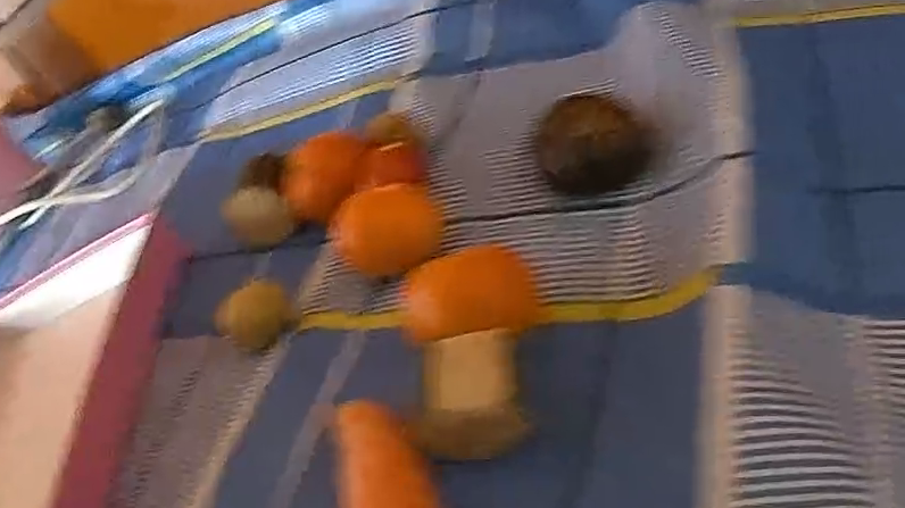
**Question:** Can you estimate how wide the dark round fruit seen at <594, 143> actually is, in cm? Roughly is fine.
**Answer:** 4

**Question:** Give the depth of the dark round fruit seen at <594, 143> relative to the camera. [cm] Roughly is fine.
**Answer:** 23

